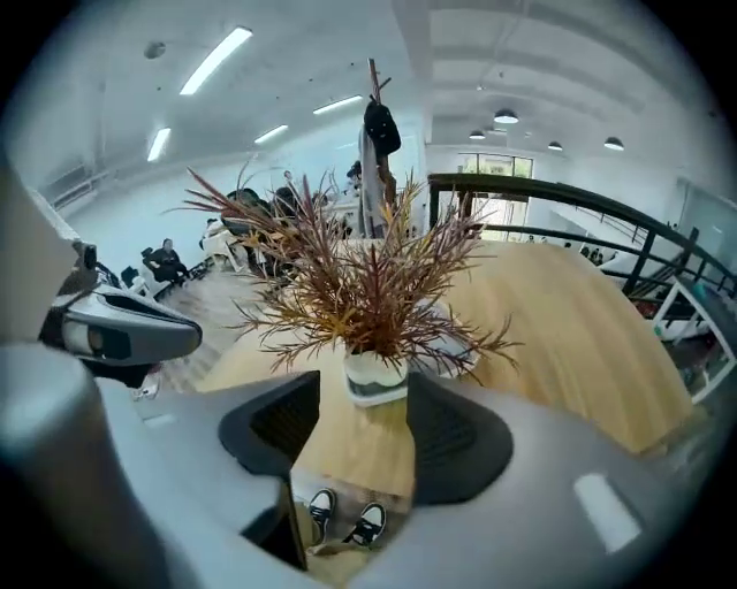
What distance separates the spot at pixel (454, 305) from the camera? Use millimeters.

374 millimeters

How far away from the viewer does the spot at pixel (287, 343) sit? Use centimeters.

36.4 centimeters

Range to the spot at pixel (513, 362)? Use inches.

9.2 inches

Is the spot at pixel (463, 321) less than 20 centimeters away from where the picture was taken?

No

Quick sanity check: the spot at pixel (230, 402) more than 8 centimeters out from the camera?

No

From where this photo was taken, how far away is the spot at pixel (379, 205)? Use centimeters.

101.2 centimeters

